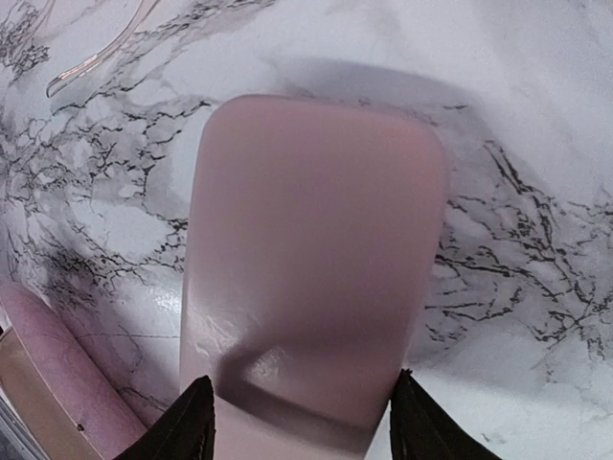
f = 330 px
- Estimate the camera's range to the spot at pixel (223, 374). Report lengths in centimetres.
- about 9.1 cm
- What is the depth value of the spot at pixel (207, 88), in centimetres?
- about 12.3 cm
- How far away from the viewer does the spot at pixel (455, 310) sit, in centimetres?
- about 10.3 cm
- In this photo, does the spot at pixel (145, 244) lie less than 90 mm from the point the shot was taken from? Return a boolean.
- false
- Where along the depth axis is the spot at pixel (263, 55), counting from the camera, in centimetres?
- about 11.4 cm
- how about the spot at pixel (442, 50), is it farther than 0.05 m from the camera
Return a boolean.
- true
